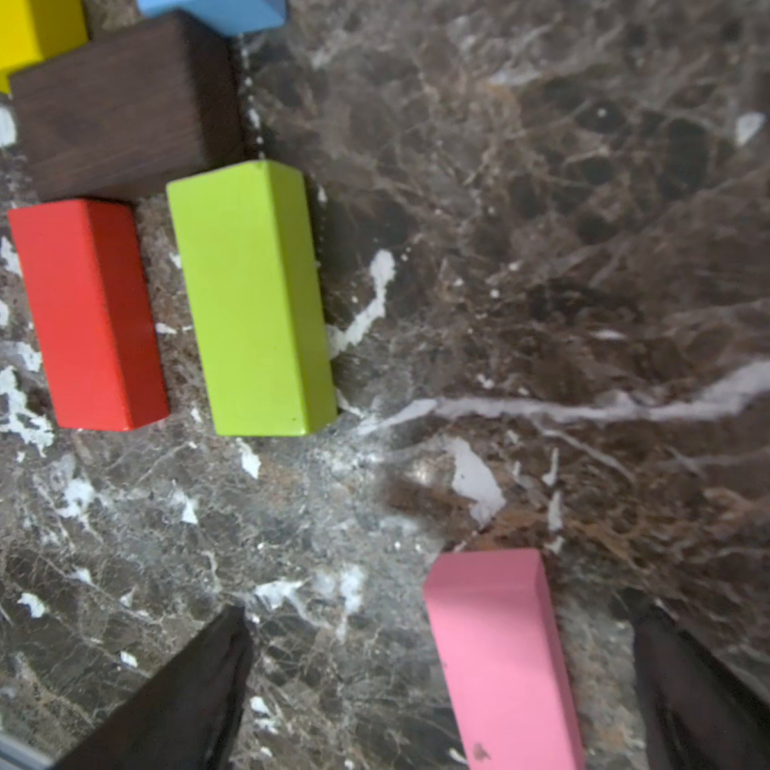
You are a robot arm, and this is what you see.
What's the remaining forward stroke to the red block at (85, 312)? 0.053 meters
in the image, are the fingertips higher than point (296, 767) Yes
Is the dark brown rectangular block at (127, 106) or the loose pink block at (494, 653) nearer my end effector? The loose pink block
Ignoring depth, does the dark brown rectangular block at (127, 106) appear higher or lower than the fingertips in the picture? Higher
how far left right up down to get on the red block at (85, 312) 0.100 meters left, 0.051 meters up
